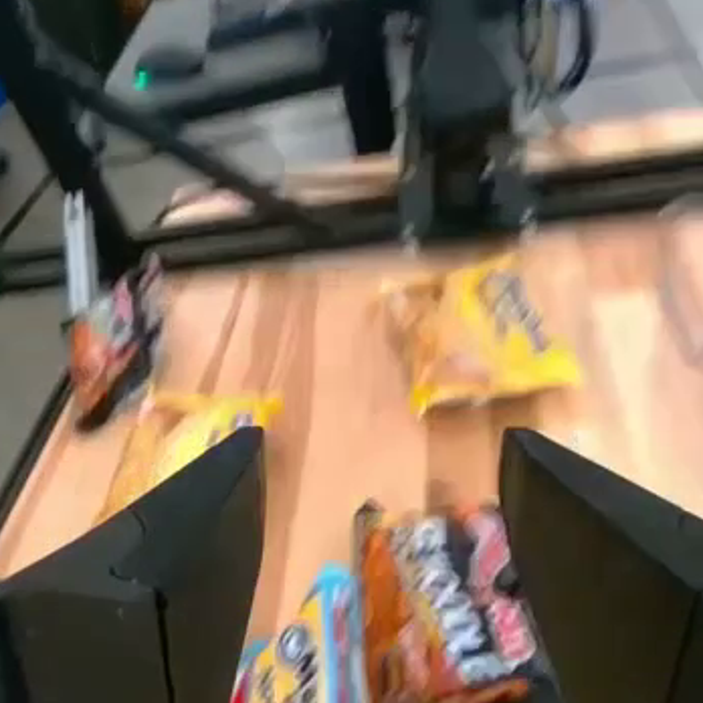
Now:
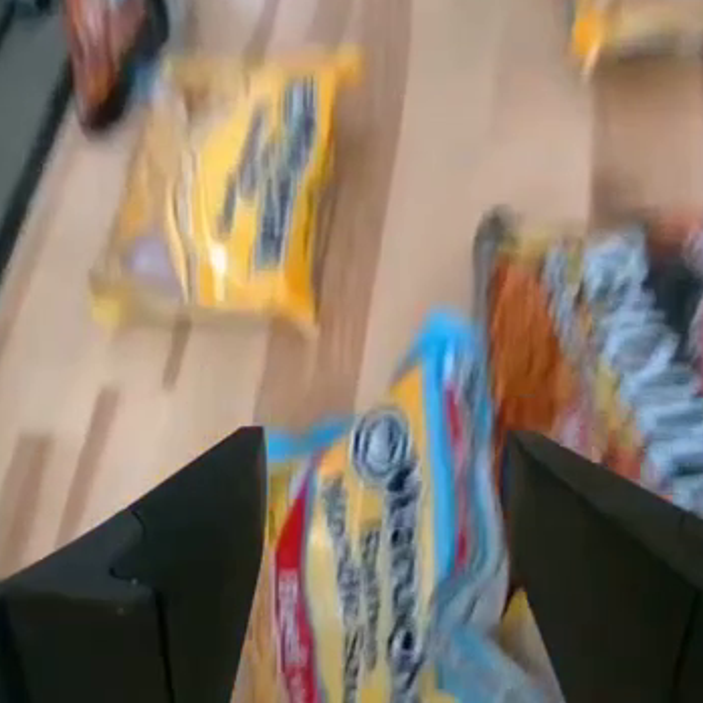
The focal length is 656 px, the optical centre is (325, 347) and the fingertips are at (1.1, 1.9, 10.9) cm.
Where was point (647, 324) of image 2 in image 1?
[445, 569]
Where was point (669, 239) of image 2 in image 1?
[459, 521]
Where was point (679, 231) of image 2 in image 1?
[464, 516]
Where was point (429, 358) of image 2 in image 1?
[323, 589]
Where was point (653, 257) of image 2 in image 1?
[449, 531]
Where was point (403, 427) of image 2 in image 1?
[308, 631]
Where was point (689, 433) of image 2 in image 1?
[467, 631]
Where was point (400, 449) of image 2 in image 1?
[307, 644]
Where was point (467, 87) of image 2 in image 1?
[349, 422]
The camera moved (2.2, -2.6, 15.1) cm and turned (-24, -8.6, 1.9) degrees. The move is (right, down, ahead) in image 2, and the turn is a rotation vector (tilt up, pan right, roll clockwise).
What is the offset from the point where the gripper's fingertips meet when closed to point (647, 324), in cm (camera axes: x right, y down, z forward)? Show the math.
Same point in image 1: (445, 569)
Lens distortion: small
With the camera's turn undone = (445, 569) rotated by (24, 8.6, -1.9) degrees = (546, 283)
Shift in x = 546 − 647 = -101 px
Pixels from centre = 546 − 325 = 221 px
Depth = (focal length × move right − pixels from centre × move ahead) / shift = (656 × 2.2 − 221 × 15.1) / (-101) = (1443.2 − 3337.1) / (-101) = -1893.9 / (-101) = 18.8 cm
Right of the camera = (x − centre x) × depth / focal length = (647 − 325) × 18.8 / 656 = 9.2 cm
Down from the camera = (y − centre y) × depth / focal length = (324 − 347) × 18.8 / 656 = -0.7 cm
Offset = (right, down, depth) − fingertips = (9.2, -0.7, 18.8) − (1.1, 1.9, 10.9) = (8.1, -2.6, 7.9) cm
Would closing now pinch that exact spot? no
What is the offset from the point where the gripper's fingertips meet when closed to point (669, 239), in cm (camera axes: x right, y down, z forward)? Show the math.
Same point in image 1: (459, 521)
Lens distortion: small
With the camera's turn undone = (459, 521) rotated by (24, 8.6, -1.9) degrees = (564, 236)
Shift in x = 564 − 669 = -105 px
Pixels from centre = 564 − 325 = 239 px
Depth = (focal length × move right − pixels from centre × move ahead) / shift = (656 × 2.2 − 239 × 15.1) / (-105) = (1443.2 − 3608.9) / (-105) = -2165.7 / (-105) = 20.6 cm
Right of the camera = (x − centre x) × depth / focal length = (669 − 325) × 20.6 / 656 = 10.8 cm
Down from the camera = (y − centre y) × depth / focal length = (239 − 347) × 20.6 / 656 = -3.4 cm
Offset = (right, down, depth) − fingertips = (10.8, -3.4, 20.6) − (1.1, 1.9, 10.9) = (9.7, -5.3, 9.7) cm
Would closing now pinch that exact spot? no
